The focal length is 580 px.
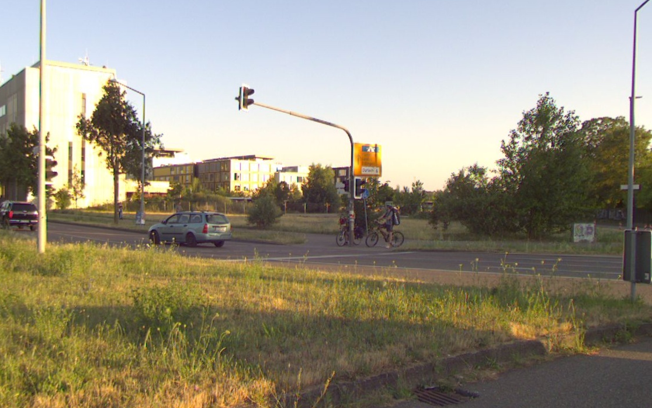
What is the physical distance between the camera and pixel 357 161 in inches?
1062

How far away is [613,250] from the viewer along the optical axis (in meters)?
23.7

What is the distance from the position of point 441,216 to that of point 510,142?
17.6ft

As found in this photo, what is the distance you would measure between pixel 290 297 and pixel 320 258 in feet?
33.7

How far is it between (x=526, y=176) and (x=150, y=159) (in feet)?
100

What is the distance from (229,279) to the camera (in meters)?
10.2

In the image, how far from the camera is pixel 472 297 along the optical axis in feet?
27.1

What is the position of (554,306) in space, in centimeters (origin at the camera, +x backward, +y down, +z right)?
(-802, 129, 298)

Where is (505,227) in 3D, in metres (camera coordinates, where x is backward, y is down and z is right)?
(-33.97, 1.28, 9.97)

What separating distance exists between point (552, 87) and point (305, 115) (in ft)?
50.8

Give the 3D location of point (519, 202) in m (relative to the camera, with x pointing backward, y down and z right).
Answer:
(-33.04, -0.08, 10.43)

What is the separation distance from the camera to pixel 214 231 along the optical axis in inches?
916

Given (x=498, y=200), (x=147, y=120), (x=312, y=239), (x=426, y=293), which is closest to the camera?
(x=426, y=293)

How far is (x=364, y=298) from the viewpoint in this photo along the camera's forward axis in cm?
808

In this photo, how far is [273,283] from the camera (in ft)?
31.6

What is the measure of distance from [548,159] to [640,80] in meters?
8.29

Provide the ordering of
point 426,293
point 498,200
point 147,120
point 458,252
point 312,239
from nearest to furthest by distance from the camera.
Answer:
point 426,293 < point 458,252 < point 312,239 < point 498,200 < point 147,120

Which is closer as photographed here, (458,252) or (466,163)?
(458,252)

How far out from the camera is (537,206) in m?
32.7

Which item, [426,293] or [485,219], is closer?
[426,293]

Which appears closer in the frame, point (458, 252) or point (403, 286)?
point (403, 286)

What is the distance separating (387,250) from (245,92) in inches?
325

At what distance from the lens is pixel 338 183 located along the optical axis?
91.9 ft
